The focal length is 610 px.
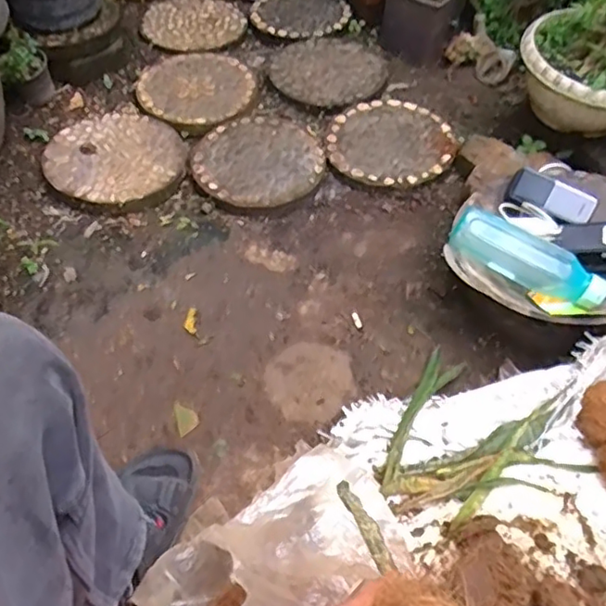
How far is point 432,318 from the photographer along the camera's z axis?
93.2 centimetres

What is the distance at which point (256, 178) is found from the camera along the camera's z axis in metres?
1.084

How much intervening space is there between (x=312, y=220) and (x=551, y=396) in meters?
0.491

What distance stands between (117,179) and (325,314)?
0.447m

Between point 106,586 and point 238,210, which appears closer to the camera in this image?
point 106,586

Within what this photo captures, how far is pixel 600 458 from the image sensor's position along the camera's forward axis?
781mm

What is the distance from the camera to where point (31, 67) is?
1123 mm

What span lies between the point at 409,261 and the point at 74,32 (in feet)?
2.570

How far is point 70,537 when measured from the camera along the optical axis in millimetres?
427

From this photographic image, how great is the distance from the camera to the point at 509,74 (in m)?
1.285

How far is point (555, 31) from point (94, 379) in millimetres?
940

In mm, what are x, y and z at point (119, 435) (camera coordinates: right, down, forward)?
(-246, 177, 816)

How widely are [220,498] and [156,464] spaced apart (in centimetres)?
9.1

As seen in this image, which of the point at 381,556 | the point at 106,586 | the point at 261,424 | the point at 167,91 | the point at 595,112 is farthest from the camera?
the point at 167,91

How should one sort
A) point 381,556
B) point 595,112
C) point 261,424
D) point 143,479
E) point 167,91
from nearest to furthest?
point 381,556 → point 143,479 → point 261,424 → point 595,112 → point 167,91

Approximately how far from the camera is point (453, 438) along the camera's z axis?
2.637 feet

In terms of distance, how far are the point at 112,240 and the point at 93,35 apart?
0.458m

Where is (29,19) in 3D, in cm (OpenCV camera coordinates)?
(-50.0, -51.7, 111.0)

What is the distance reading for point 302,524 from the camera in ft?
2.135

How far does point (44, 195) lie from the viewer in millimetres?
1059

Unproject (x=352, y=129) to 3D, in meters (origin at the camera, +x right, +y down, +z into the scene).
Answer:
(0.095, -0.333, 1.165)

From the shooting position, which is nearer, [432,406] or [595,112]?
[432,406]

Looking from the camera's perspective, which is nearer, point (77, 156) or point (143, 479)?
point (143, 479)
